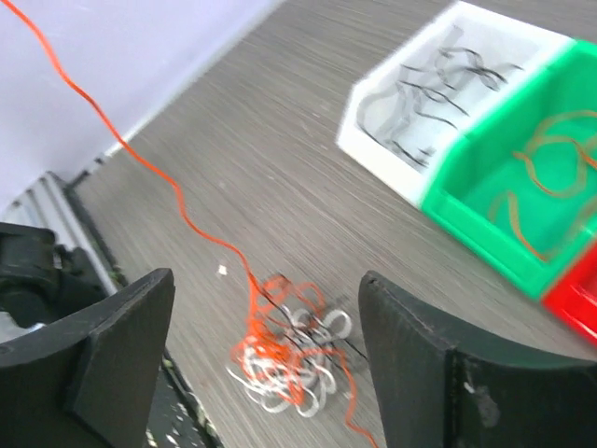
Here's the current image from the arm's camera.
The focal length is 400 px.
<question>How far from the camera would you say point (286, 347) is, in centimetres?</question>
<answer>37.1 cm.</answer>
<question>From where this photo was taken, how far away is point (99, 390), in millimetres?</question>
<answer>86 mm.</answer>
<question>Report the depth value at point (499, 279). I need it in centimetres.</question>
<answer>35.3 cm.</answer>
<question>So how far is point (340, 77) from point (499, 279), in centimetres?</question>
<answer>32.3 cm.</answer>
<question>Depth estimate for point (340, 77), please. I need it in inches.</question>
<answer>21.1 in.</answer>
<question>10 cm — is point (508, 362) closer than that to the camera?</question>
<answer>Yes.</answer>
